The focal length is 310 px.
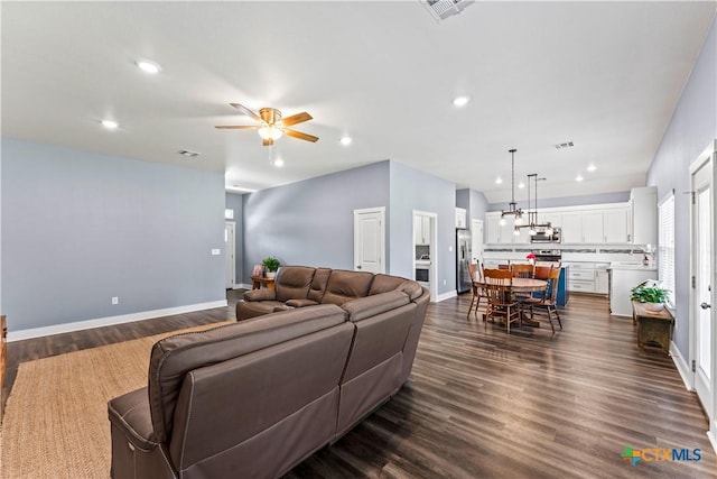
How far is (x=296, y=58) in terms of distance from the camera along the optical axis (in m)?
2.55

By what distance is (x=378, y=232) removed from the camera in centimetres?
581

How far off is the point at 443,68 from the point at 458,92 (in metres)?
0.50

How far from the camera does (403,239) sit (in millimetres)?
5988

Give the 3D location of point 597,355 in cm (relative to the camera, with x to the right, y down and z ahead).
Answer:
(284, 137, 370)

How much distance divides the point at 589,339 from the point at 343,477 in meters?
4.11

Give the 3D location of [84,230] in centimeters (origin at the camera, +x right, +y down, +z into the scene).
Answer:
(-439, -14, 498)

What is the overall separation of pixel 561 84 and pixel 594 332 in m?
3.62

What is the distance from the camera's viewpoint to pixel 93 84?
9.55 feet

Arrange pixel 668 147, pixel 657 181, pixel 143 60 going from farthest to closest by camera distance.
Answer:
pixel 657 181 → pixel 668 147 → pixel 143 60

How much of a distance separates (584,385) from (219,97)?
4.53 metres

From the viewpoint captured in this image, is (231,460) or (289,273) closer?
(231,460)

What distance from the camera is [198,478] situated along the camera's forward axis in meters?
1.33

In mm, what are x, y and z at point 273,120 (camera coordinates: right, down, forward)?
(-934, -1312, 3434)

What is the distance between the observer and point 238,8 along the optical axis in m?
2.01

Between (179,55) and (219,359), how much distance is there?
2.44 metres

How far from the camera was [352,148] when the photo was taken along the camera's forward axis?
4.95 metres

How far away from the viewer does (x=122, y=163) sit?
5355 millimetres

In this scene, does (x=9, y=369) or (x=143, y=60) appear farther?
(x=9, y=369)

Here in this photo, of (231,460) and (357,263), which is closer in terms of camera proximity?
(231,460)

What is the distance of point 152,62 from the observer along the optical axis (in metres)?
2.56

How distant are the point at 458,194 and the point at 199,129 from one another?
6.94 metres

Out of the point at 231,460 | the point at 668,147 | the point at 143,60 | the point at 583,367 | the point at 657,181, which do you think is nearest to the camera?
the point at 231,460
